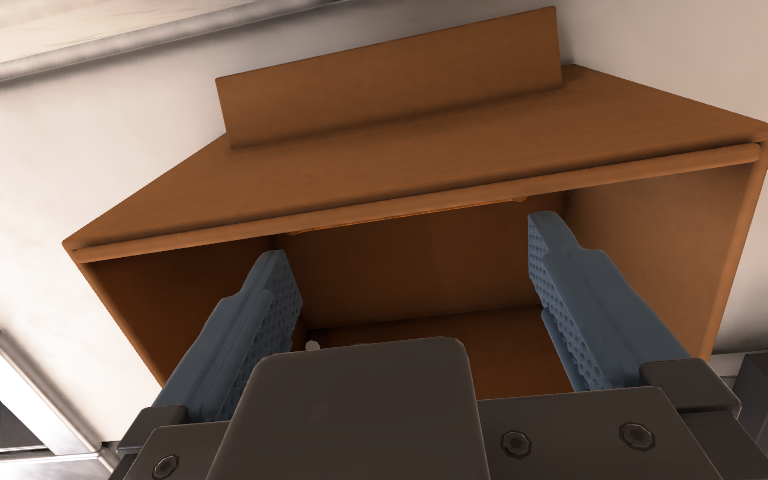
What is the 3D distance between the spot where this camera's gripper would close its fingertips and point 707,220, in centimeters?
12.4

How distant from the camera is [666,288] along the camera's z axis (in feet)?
0.644

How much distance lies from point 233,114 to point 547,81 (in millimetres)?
190

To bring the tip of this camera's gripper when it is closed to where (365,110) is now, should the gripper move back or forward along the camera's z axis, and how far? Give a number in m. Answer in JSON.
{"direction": "forward", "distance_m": 0.079}

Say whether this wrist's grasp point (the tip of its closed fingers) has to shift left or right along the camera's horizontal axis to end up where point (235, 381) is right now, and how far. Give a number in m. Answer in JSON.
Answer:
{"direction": "left", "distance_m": 0.051}

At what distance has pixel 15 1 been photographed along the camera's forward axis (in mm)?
150

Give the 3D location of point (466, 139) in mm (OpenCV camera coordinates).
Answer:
(37, -45, 176)

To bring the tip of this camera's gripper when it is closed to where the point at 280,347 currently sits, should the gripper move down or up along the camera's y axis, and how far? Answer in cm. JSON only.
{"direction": "down", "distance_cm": 3.0}

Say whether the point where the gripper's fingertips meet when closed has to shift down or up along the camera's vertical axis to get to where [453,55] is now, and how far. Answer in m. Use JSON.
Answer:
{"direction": "up", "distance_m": 0.115}

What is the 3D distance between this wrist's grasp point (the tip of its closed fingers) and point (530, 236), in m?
0.048

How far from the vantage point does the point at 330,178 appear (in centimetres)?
16.6

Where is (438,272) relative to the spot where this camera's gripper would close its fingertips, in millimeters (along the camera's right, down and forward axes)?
(43, 22, 213)

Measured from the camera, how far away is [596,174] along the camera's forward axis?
13.1cm

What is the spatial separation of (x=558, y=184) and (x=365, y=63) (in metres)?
0.149

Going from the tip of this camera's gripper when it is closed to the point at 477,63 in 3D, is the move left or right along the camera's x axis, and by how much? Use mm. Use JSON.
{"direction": "right", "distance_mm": 45}

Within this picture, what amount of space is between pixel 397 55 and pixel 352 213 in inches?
5.21

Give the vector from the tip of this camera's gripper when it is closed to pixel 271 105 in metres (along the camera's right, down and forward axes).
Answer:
(-0.079, -0.092, 0.085)

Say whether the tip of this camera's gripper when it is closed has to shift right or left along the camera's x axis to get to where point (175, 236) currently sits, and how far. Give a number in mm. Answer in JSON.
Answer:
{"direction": "left", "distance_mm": 91}

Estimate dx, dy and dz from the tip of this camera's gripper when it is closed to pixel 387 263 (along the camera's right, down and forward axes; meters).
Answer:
(-0.006, 0.014, 0.211)

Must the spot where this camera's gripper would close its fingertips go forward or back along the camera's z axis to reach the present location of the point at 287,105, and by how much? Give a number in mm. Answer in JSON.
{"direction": "forward", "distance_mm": 84}
